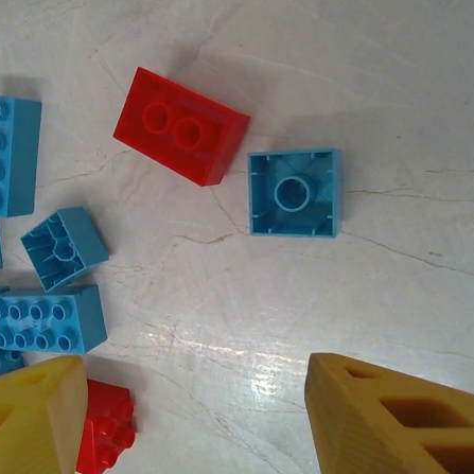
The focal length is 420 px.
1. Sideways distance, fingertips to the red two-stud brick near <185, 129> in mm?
3 mm left.
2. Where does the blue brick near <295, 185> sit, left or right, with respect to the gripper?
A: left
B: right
B: right
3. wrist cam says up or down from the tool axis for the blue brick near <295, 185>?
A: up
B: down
A: up
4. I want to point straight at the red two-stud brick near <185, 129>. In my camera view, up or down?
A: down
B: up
B: up
